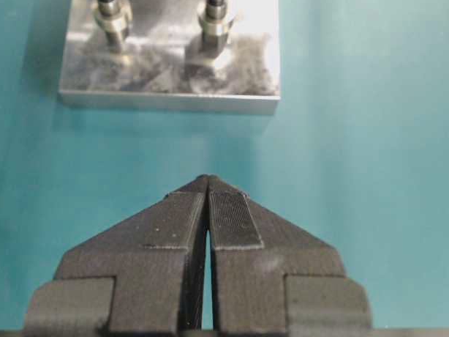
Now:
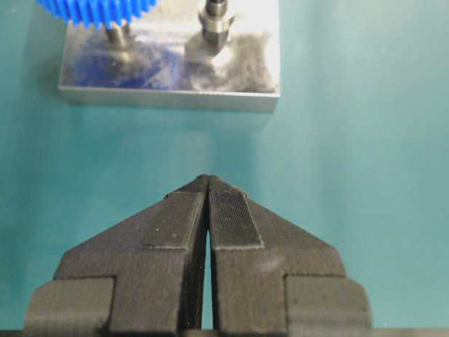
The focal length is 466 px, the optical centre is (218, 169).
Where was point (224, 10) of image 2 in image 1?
[223, 13]
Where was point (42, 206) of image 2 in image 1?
[43, 209]
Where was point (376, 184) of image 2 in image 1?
[376, 186]
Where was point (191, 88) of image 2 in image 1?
[192, 91]
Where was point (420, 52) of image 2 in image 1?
[420, 53]
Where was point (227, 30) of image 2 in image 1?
[226, 33]
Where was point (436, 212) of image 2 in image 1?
[437, 213]
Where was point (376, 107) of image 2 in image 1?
[376, 108]
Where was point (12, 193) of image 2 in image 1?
[12, 196]
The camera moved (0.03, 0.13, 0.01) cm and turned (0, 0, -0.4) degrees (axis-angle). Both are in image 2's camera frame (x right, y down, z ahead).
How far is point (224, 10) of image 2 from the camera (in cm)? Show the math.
Same point in image 1: (223, 13)
Lens distortion: small
Corrected for the turn = (223, 13) rotated by (0, 0, 0.4) degrees = (224, 13)
Shift in y = 13 - 10 = 3 px, too small to triangulate
Depth ~ 27.3 cm
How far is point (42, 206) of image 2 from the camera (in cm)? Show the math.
Same point in image 1: (43, 209)
Lens distortion: small
Corrected for the turn = (43, 209) rotated by (0, 0, 0.4) degrees = (43, 208)
Shift in y = 208 - 206 = 2 px, too small to triangulate
Depth ~ 27.1 cm
